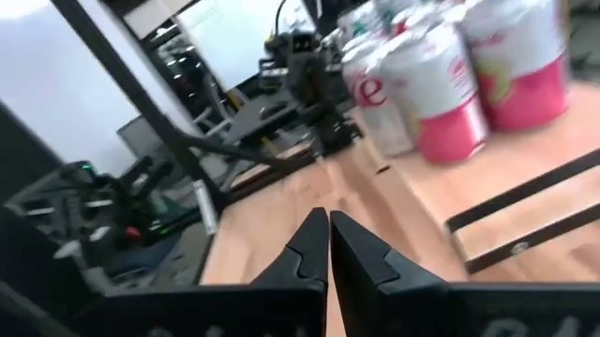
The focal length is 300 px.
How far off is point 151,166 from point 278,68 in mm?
647

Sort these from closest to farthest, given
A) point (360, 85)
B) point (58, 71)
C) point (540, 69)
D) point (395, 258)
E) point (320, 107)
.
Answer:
point (395, 258), point (540, 69), point (360, 85), point (320, 107), point (58, 71)

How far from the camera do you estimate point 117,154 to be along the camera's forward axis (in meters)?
2.990

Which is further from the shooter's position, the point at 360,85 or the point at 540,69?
the point at 360,85

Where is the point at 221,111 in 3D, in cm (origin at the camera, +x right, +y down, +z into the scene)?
(-86.5, -59.7, 314.6)

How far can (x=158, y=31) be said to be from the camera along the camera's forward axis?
122.50 inches

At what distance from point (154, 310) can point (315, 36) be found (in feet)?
2.058

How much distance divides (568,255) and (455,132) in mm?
190

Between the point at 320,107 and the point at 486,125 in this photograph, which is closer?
the point at 486,125

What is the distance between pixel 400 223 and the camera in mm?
470

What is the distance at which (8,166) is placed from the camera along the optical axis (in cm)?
193.1

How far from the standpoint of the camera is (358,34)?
385 millimetres

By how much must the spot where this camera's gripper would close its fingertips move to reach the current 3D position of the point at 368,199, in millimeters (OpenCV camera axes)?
(106, 37, 447)

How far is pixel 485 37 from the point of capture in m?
0.242

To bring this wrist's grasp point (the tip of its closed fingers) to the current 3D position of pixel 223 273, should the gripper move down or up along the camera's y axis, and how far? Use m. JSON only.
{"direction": "down", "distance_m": 0.188}

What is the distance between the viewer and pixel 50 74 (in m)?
2.589

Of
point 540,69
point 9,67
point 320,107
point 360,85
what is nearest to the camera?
point 540,69

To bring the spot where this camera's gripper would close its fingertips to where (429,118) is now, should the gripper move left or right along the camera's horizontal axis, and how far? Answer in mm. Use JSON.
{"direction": "right", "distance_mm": 99}

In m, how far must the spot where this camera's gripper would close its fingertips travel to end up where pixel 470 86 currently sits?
0.215

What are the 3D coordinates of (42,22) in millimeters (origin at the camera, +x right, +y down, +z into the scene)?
(-2266, -1265, 2599)

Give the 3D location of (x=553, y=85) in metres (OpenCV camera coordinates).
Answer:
(0.202, -0.068, 0.245)

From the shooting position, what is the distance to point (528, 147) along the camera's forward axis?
0.835 ft

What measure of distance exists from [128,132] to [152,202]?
2.704 meters

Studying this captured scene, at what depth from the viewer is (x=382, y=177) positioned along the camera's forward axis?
593mm

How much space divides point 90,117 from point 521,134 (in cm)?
339.8

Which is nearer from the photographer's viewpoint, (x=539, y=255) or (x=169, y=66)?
(x=539, y=255)

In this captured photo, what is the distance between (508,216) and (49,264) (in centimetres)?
256.0
